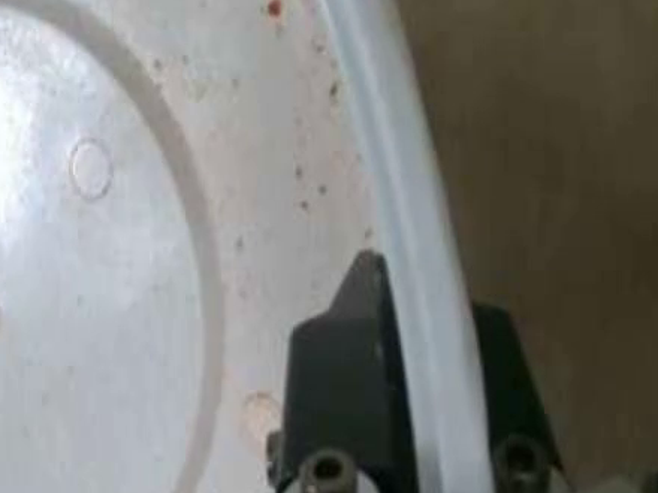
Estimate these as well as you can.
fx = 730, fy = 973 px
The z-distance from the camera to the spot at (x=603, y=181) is 84.7 cm.
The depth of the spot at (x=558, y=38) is 83.0 cm.
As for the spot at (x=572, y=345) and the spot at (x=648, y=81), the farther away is the spot at (x=572, y=345).
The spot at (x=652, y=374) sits 89.2 cm from the camera.
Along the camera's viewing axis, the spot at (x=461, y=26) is 88.0 cm out.
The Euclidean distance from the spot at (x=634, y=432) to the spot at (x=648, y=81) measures 33.0 cm.
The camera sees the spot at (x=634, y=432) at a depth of 90.6 cm.
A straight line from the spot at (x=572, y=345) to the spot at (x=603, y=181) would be 17.2 cm long.
